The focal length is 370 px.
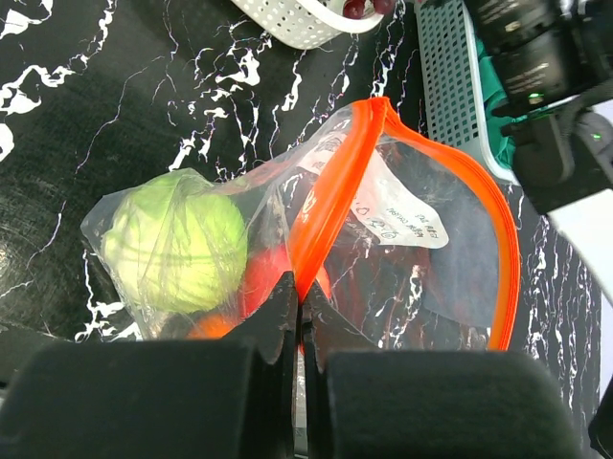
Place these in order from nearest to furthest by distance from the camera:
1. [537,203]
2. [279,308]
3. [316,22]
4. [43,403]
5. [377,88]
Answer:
[43,403], [279,308], [537,203], [316,22], [377,88]

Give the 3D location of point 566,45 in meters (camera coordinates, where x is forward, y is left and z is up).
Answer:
(0.267, -0.187, 0.136)

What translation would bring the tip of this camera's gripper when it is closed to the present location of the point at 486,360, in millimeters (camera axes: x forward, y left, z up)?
(-114, -19, 7)

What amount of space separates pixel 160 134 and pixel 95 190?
73mm

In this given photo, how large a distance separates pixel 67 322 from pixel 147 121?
6.75 inches

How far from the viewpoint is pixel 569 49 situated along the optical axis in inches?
10.56

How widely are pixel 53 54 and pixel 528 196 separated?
1.294 ft

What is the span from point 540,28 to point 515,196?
445 millimetres

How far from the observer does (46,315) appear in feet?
0.853

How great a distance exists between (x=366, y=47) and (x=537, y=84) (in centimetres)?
26.2

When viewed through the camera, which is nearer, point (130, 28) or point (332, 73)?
point (130, 28)

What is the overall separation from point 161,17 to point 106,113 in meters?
0.110

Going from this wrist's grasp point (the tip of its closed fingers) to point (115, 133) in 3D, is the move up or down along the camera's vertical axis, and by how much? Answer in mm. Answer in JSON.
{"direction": "up", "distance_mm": 101}

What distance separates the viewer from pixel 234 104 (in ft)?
1.201

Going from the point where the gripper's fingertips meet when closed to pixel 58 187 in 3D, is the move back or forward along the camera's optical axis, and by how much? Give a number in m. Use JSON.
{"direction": "forward", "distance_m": 0.125}

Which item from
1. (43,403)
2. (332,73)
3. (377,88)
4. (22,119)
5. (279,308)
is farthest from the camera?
(377,88)

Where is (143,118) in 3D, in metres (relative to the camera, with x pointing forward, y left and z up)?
(0.315, 0.140, 0.098)

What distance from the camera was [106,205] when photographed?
290mm

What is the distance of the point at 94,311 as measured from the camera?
277 mm

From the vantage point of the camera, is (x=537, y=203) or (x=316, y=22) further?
(x=316, y=22)

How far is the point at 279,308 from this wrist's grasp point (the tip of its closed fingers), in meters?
0.042

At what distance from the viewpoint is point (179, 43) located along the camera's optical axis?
34.3 centimetres

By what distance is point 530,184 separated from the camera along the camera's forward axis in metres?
0.299

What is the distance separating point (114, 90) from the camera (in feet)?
1.002

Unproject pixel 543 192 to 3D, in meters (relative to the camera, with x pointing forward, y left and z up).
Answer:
(0.298, -0.190, 0.033)

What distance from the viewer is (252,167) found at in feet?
1.206

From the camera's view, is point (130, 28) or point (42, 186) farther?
point (130, 28)
